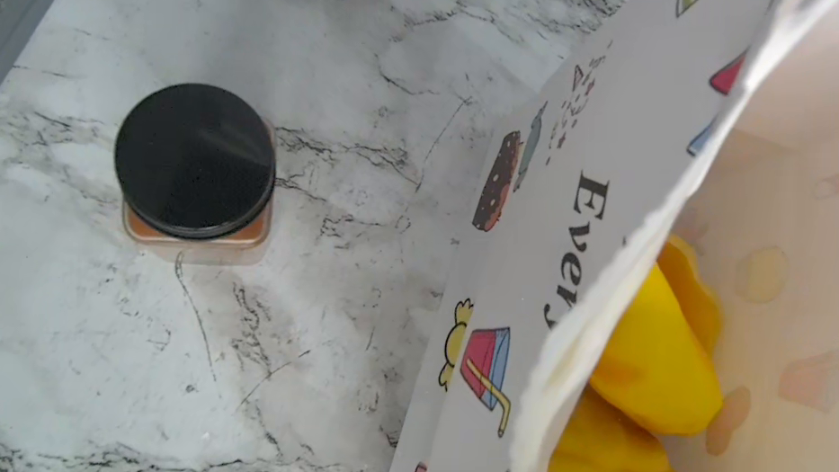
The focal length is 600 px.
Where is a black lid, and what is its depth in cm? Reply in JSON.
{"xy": [196, 155], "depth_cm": 17.6}
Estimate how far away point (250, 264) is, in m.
0.271
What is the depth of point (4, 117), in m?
0.247
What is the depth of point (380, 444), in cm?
28.2
